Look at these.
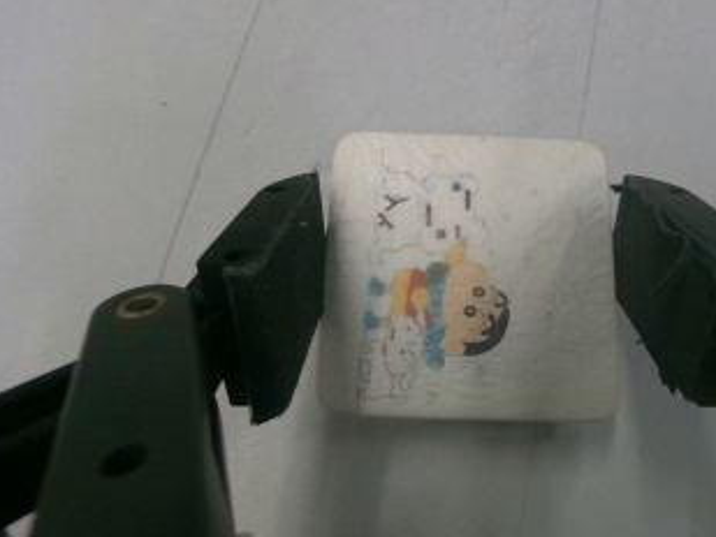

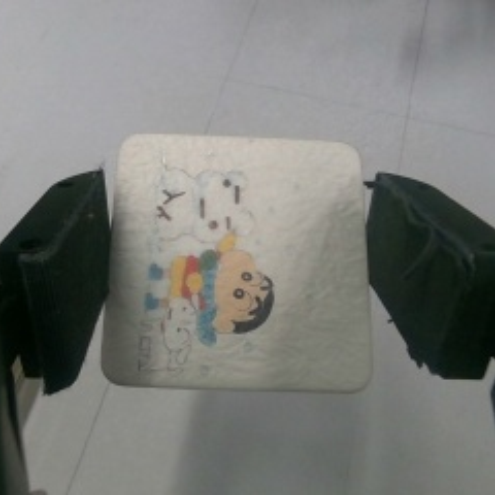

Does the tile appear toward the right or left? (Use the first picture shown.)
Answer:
left
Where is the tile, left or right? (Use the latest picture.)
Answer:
right
